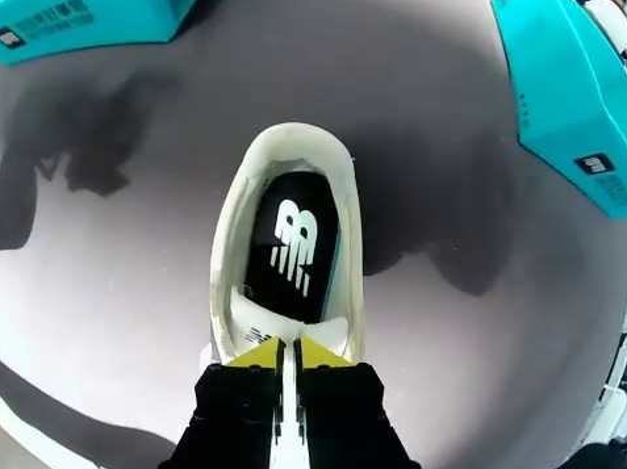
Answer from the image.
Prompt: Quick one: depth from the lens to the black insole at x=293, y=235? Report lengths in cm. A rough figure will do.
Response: 18

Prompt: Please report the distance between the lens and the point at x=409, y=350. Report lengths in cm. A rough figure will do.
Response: 23

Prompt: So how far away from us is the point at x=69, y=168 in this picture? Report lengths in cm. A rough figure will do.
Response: 19

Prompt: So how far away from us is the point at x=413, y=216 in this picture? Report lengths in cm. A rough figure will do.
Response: 24

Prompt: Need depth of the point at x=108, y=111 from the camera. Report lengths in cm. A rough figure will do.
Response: 20

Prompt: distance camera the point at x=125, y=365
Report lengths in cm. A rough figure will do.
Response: 20

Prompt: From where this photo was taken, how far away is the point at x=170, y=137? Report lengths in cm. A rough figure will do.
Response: 21

